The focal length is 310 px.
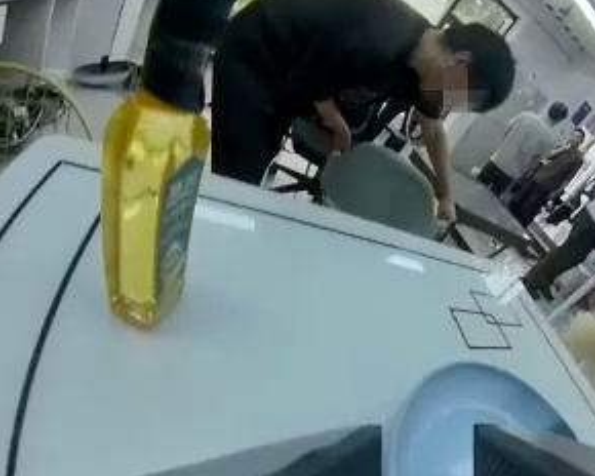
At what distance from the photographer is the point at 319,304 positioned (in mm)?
309

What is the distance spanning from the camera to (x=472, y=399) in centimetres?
25.0

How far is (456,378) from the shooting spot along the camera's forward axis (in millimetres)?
251

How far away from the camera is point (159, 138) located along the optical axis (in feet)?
0.518

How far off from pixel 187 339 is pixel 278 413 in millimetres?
86

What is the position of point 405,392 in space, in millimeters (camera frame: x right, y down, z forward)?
(91, 143, 251)

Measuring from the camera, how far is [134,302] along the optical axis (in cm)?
21.6

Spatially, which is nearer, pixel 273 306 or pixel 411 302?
pixel 273 306

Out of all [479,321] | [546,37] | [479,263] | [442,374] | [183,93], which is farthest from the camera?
[546,37]

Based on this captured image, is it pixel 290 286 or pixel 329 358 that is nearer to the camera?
pixel 329 358

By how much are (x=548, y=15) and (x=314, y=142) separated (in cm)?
453.7

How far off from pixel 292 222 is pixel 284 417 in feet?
0.781

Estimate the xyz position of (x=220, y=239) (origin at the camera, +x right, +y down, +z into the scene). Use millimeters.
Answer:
(-78, 0, 334)

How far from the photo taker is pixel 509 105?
366.8 centimetres

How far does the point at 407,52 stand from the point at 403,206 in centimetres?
46.5

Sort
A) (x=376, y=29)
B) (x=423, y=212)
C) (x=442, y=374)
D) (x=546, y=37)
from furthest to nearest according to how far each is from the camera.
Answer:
(x=546, y=37) > (x=423, y=212) > (x=376, y=29) > (x=442, y=374)

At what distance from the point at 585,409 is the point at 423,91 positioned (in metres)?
0.841

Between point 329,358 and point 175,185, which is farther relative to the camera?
point 329,358

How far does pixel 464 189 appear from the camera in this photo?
1.458 metres

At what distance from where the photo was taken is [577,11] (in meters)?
2.420

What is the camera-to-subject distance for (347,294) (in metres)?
0.333

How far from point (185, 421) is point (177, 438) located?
0.040 ft

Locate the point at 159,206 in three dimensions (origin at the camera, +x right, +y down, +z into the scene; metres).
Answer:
(-0.074, -0.017, 0.174)
